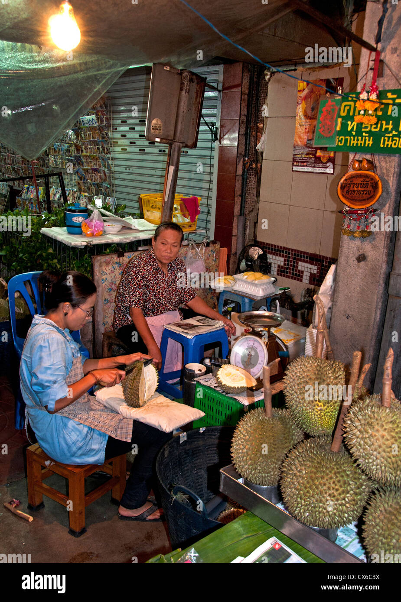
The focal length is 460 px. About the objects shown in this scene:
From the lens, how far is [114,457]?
2.71m

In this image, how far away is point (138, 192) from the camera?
26.5ft

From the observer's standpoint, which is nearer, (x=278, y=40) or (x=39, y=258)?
(x=278, y=40)

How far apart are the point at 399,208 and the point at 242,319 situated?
1.24 metres

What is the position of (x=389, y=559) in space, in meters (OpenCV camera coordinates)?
(0.46, 0.64, 1.12)

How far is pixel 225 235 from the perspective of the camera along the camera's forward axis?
629cm

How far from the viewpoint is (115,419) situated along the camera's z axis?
2.59 m

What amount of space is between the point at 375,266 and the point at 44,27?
130 inches

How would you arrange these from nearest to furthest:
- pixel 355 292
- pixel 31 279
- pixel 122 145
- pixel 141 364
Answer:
pixel 141 364 < pixel 355 292 < pixel 31 279 < pixel 122 145

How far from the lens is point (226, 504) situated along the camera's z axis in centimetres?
208

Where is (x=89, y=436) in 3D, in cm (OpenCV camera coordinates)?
(-62, 75, 255)

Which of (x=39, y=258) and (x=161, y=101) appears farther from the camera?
(x=39, y=258)

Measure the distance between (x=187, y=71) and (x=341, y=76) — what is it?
1701 millimetres

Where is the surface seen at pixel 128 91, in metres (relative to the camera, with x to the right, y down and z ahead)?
(-1.22, -3.59, 7.83)

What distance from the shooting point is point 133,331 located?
374cm

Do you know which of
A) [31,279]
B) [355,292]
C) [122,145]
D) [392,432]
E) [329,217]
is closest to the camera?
[392,432]

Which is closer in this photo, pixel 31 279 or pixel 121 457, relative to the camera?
pixel 121 457

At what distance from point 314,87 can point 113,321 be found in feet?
11.4

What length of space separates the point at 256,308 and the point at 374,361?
2047 millimetres

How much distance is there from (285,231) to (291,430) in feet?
14.9

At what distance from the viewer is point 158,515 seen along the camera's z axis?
2.85 m

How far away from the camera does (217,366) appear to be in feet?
9.77

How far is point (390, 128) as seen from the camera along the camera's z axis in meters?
2.69
